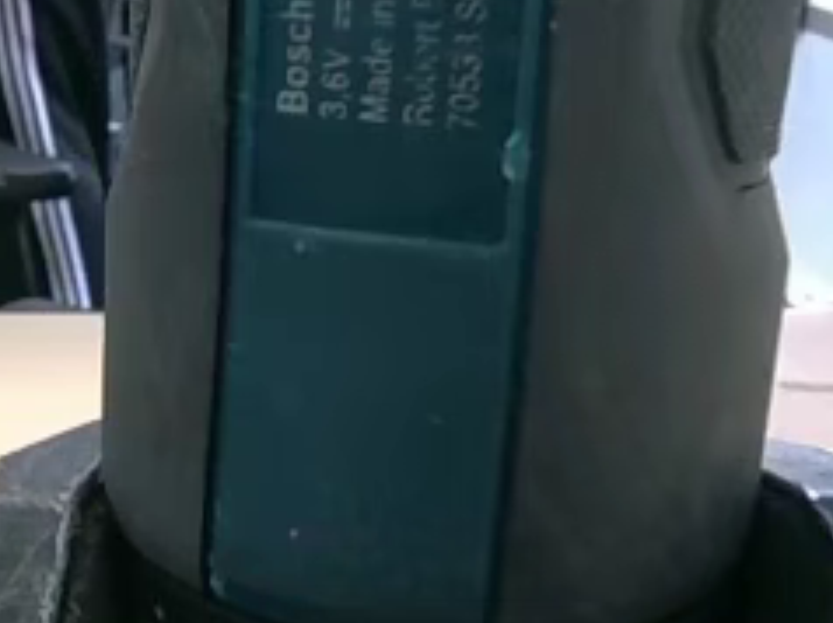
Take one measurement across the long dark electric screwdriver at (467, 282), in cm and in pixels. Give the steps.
Actual span ≈ 3.4 cm
Edges: (114, 265), (782, 298)
Span in the image = √((782 − 114)² + (298 − 265)²) = 669 px
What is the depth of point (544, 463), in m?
0.067
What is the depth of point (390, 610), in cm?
6.9
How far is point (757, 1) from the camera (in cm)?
6.4
